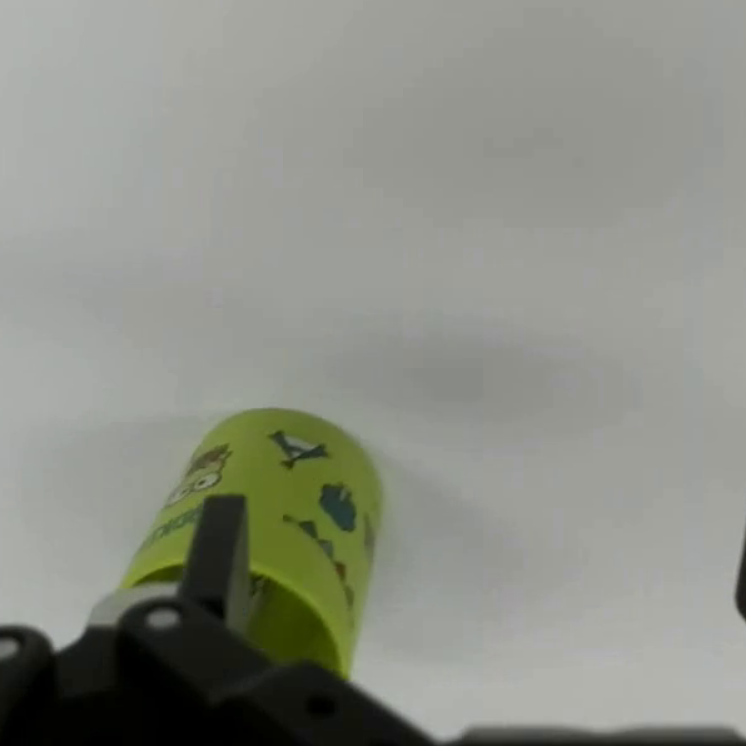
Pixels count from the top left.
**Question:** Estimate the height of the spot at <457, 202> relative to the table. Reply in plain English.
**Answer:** Its height is 0.0 inches.

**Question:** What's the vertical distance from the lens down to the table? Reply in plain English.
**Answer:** The camera is at 12.2 inches.

